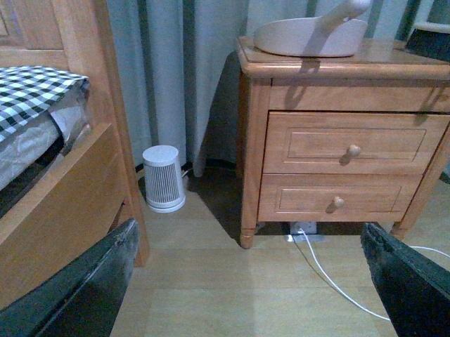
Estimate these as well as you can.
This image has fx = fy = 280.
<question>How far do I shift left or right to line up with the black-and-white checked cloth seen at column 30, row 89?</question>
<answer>left: 26.5 centimeters</answer>
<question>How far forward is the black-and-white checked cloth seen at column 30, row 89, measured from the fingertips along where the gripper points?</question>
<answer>29.6 centimeters</answer>
